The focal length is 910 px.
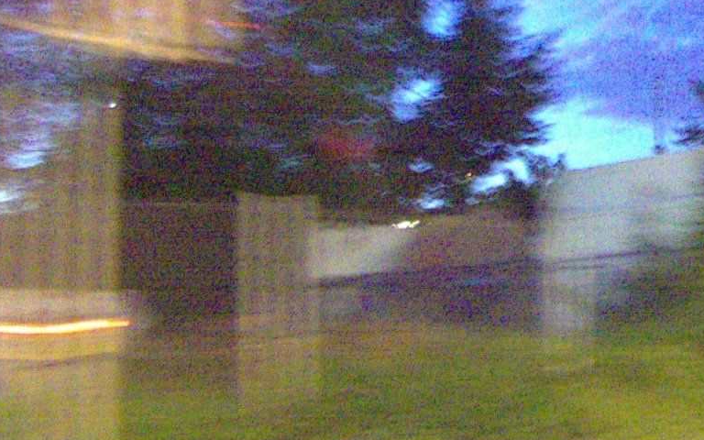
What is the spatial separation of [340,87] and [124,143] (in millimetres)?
4736

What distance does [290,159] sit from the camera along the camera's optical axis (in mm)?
15538

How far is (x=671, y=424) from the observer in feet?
23.9

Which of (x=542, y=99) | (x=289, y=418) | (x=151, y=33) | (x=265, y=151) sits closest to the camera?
(x=151, y=33)

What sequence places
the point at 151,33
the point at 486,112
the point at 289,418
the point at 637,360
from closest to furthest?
the point at 151,33
the point at 289,418
the point at 637,360
the point at 486,112

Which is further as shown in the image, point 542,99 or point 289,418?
point 542,99

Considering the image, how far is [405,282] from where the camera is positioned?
1383cm

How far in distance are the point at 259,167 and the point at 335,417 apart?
33.3ft

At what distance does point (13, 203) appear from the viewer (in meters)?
17.6

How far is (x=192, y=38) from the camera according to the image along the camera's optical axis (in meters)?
4.56

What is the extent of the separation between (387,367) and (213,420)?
1406 mm

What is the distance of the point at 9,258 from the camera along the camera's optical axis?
18.3m

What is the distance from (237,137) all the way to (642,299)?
846cm

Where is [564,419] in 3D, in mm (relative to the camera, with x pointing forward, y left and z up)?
(7113, -1707, -1546)

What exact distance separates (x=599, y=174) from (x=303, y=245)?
27.1 ft

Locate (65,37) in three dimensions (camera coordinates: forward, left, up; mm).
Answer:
(4119, 1200, 741)

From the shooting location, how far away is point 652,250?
9485mm

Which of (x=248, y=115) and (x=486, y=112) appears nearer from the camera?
(x=248, y=115)

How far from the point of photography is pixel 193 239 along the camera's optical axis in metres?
17.8

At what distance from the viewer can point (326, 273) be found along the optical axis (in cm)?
1721

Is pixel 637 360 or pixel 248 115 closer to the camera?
pixel 637 360

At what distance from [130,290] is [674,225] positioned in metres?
11.5

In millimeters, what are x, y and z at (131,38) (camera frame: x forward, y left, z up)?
(4326, 976, 777)
